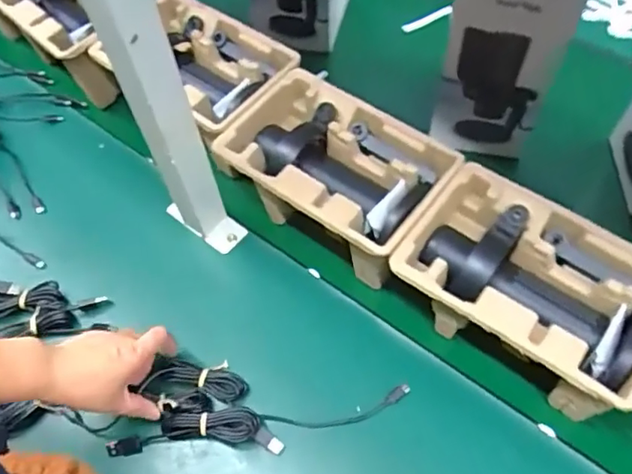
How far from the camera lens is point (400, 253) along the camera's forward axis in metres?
0.517

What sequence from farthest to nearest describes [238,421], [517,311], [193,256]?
[193,256] > [238,421] > [517,311]

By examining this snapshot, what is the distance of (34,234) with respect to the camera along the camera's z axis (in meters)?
0.688

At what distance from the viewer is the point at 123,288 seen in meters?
0.667

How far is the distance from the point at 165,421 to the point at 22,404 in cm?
14.4

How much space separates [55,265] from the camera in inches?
26.28

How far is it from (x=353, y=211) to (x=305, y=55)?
34.8 centimetres

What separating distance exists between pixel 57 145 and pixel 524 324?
0.611 meters

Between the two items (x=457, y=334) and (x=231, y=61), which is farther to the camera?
(x=231, y=61)

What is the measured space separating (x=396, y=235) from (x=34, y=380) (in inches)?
12.83

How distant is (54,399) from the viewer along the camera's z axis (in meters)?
0.451

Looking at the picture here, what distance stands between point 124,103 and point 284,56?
0.817 ft

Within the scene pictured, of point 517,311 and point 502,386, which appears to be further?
point 502,386

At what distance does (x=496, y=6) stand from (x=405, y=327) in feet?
1.068

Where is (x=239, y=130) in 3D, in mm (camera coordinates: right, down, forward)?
(-80, -112, 598)

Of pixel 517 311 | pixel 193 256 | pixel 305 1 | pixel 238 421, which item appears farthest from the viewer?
pixel 305 1

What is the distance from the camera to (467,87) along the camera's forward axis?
2.034 feet

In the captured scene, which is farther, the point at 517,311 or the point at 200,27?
the point at 200,27

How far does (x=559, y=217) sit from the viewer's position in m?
0.533

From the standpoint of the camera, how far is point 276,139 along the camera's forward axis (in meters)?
0.617

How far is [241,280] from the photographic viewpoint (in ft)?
2.097

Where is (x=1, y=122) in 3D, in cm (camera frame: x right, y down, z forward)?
(-41.2, -15.0, 74.5)

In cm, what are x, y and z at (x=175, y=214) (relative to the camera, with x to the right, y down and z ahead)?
(-16.6, -2.6, 67.1)
